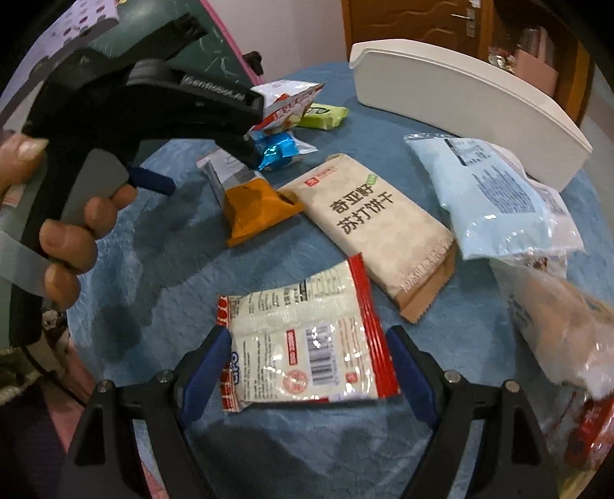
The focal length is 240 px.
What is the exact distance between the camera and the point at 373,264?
12.2 centimetres

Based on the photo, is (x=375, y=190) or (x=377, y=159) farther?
(x=377, y=159)

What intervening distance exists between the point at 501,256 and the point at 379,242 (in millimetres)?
71

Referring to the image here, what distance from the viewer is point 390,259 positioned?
0.399ft

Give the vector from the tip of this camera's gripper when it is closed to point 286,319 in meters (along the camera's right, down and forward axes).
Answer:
(-0.011, -0.010, -0.019)

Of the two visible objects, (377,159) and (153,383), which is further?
(377,159)

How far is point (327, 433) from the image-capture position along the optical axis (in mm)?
91

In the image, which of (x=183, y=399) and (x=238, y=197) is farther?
(x=238, y=197)

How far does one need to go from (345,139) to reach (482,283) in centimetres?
17.5

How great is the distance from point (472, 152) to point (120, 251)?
32.1cm

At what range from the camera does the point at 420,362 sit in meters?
0.078

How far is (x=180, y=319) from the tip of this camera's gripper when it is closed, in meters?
0.081

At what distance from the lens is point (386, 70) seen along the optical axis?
18.3cm

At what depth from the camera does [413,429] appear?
8.5 centimetres

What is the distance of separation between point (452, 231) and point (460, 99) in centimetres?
17.3

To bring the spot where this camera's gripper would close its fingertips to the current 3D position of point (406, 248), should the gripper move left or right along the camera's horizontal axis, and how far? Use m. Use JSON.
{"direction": "right", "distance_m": 0.054}

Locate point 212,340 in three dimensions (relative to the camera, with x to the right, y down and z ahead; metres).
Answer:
(-0.043, 0.034, 0.095)

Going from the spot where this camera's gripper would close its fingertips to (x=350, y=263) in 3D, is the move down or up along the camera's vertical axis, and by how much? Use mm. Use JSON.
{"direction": "up", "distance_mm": 37}

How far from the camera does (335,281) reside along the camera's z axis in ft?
0.374

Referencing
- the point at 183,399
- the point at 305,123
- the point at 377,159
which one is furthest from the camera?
the point at 305,123

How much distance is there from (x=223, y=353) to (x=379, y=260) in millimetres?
92

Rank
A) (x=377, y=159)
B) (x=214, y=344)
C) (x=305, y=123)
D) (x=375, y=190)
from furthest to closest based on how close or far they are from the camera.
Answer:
(x=305, y=123) > (x=377, y=159) > (x=375, y=190) > (x=214, y=344)

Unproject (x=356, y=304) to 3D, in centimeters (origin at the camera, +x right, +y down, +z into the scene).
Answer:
(2.3, 1.9, 10.7)

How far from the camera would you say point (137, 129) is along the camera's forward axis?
2.95 inches

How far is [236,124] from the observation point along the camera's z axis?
10.7cm

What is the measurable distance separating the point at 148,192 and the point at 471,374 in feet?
1.055

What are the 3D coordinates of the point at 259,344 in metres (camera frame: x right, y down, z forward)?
(-0.023, 0.038, 0.105)
